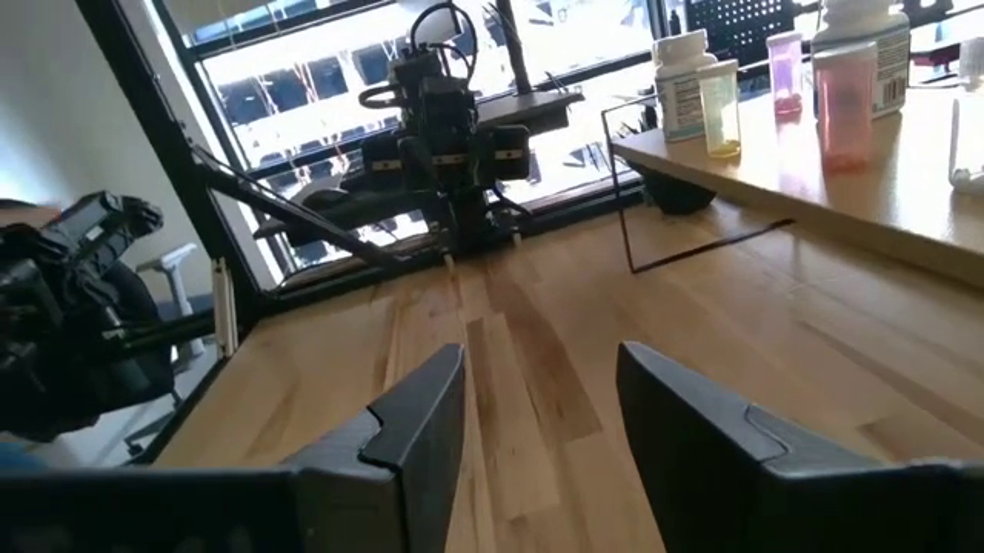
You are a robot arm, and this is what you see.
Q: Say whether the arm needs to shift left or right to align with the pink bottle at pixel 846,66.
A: Right for the pink bottle at pixel 846,66.
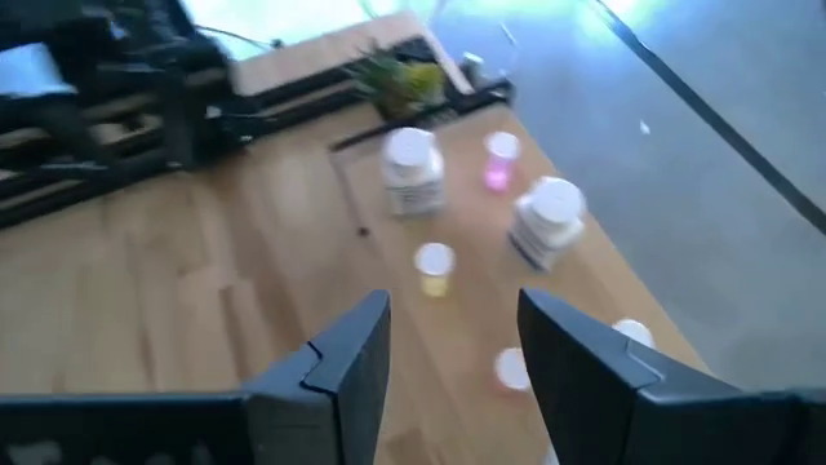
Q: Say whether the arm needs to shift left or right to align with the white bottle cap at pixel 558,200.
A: Right for the white bottle cap at pixel 558,200.
